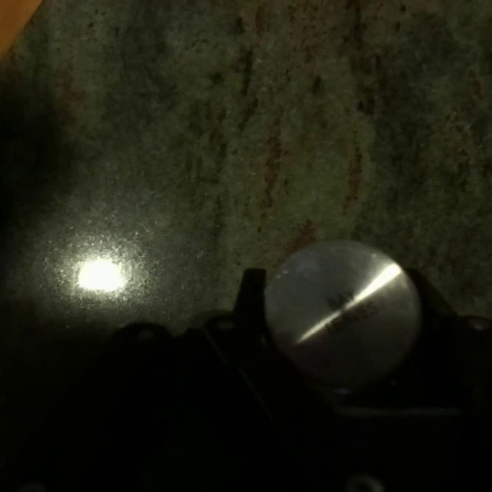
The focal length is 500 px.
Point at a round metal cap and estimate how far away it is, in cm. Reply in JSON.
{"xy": [342, 299], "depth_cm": 14.2}
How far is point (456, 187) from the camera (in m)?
0.358
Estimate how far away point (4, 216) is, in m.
0.339
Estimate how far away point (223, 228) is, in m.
0.345
